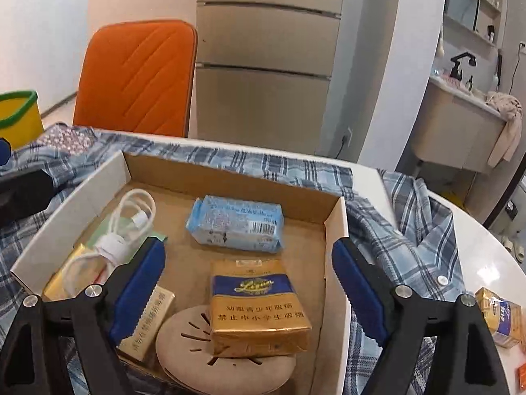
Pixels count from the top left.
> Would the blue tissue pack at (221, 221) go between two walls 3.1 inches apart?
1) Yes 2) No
1
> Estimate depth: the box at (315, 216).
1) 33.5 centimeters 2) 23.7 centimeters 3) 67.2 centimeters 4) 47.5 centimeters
2
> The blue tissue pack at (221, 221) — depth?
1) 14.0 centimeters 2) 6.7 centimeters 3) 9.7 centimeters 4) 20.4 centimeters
4
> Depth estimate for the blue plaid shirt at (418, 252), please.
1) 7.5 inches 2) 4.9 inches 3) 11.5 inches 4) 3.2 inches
1
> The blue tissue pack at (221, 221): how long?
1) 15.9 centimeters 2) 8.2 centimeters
2
